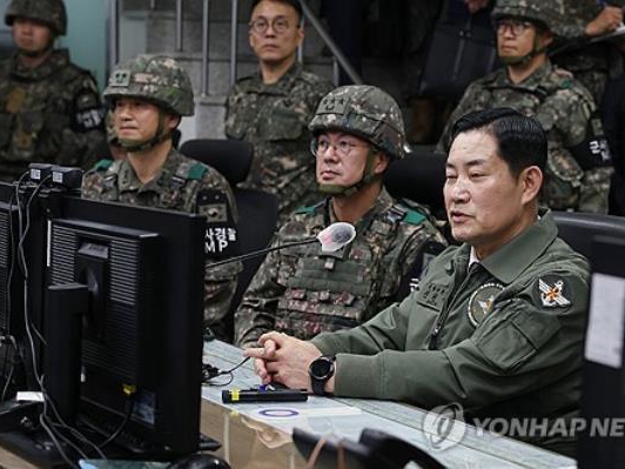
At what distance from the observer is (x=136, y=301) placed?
6.67ft

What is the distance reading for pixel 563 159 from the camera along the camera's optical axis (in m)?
4.92

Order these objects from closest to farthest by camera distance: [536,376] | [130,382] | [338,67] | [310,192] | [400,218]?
[130,382], [536,376], [400,218], [310,192], [338,67]

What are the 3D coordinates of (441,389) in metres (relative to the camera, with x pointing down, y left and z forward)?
(0.32, -0.27, 2.64)

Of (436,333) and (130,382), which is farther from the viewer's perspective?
(436,333)

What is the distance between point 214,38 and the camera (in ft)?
22.6

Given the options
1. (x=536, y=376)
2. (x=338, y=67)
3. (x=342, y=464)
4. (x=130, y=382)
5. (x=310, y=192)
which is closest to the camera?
(x=342, y=464)

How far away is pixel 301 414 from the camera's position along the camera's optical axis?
8.24 ft

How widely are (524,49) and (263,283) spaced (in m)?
1.81

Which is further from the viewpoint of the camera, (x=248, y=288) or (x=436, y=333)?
(x=248, y=288)

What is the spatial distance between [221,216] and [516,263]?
5.39ft

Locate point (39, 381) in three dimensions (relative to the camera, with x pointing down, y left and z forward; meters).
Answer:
(0.27, 0.51, 2.37)

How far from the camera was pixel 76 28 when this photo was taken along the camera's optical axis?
7161mm

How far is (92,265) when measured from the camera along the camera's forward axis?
7.04ft

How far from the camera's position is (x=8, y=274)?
2449 mm

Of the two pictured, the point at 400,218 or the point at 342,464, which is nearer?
the point at 342,464

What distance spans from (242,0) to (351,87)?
3311 mm

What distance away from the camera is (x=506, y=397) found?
2.63 m

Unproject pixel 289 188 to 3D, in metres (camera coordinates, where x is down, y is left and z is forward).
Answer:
(-0.20, 0.10, 5.47)

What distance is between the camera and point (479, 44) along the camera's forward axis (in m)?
5.87

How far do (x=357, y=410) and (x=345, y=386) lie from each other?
0.10 meters

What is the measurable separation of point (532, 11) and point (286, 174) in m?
1.27

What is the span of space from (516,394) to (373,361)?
12.1 inches
